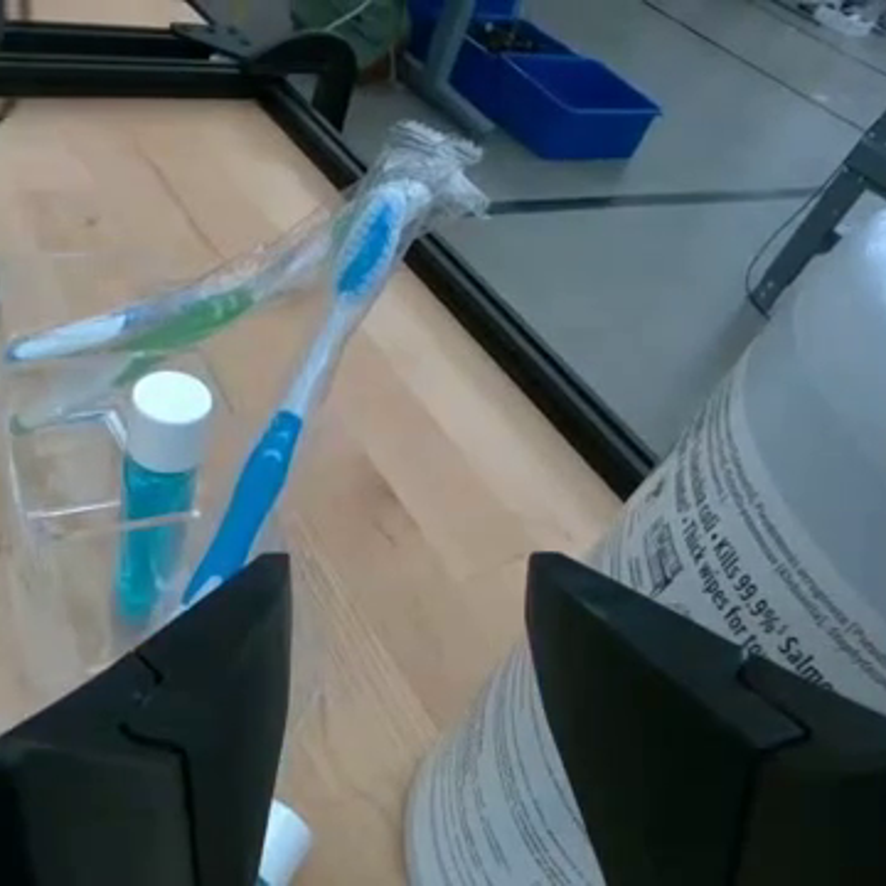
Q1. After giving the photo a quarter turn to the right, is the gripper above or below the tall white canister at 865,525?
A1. above

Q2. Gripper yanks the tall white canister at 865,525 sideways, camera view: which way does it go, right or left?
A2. left

